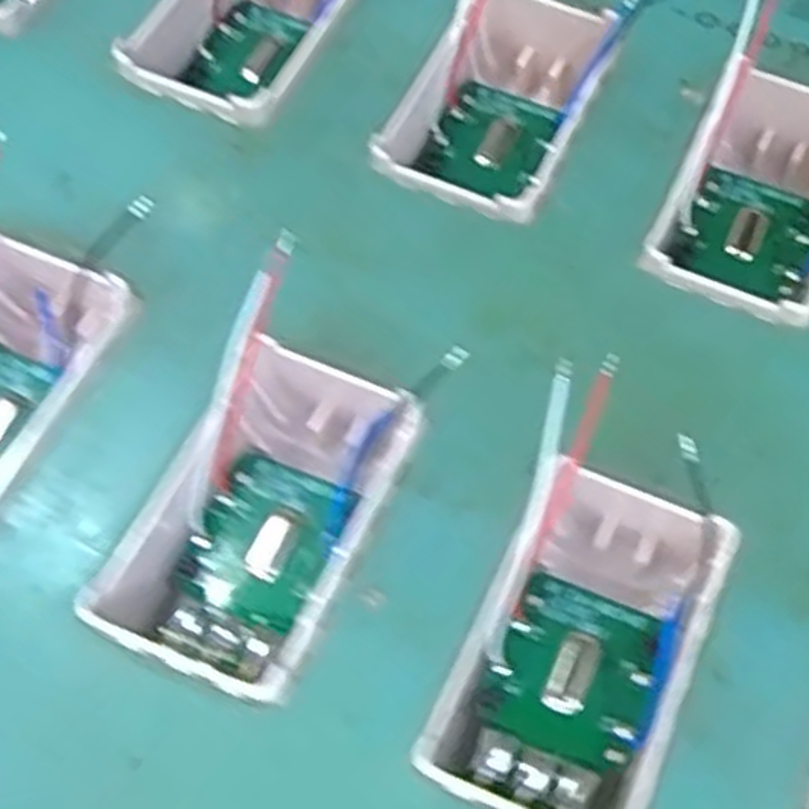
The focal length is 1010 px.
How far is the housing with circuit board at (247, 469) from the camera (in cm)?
9.7
